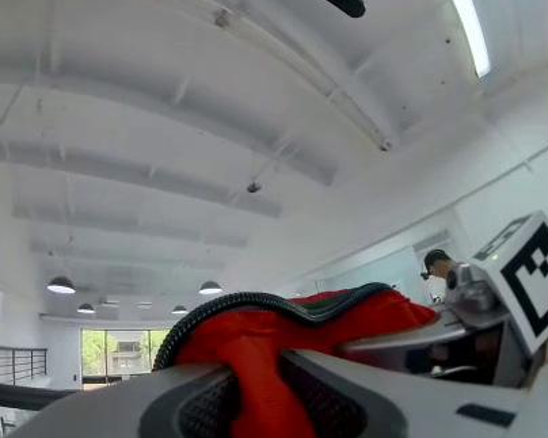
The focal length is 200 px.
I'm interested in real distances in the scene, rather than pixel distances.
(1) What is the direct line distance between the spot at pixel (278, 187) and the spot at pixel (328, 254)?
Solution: Approx. 1.60 metres.
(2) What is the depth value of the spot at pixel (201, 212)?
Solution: Approx. 4.18 metres.
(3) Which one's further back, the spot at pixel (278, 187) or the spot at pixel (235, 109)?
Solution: The spot at pixel (278, 187).
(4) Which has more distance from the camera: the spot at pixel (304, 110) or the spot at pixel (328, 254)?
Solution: The spot at pixel (328, 254).
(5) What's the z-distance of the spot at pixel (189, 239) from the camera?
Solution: Approx. 4.66 metres.
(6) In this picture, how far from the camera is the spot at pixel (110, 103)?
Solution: Approx. 1.78 metres.
